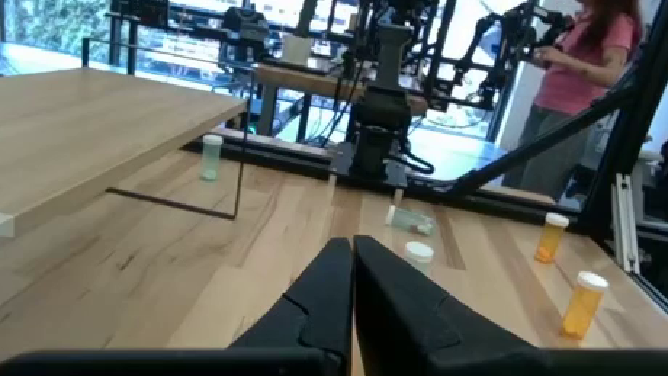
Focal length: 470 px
> Is the camera more than 40 centimetres away from the spot at (209, 164)? Yes or no?
yes
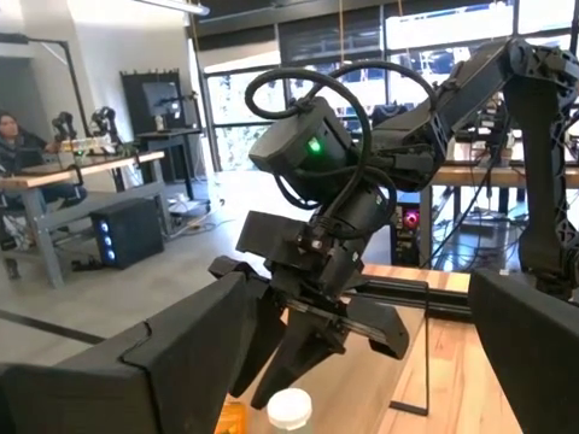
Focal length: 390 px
> Is the camera more than 900 centimetres away from the spot at (28, 19)? Yes or no?
no
